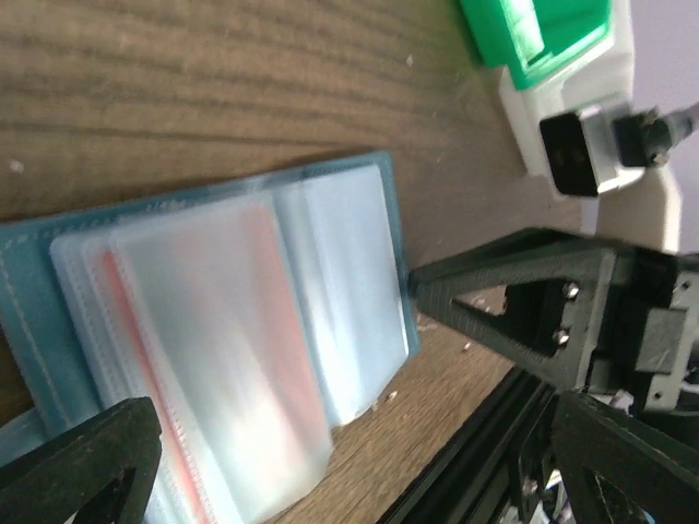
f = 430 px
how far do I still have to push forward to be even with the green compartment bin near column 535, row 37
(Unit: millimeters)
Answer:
245
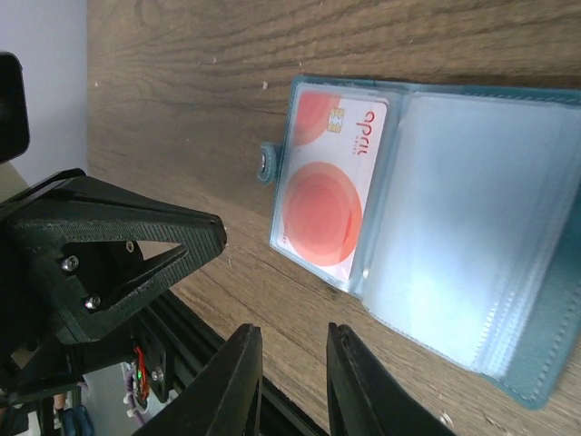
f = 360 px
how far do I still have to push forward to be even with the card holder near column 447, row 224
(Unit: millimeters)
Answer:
49
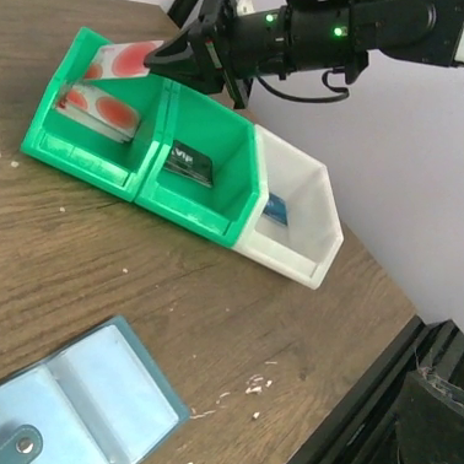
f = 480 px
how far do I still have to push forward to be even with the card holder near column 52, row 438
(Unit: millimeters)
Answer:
164
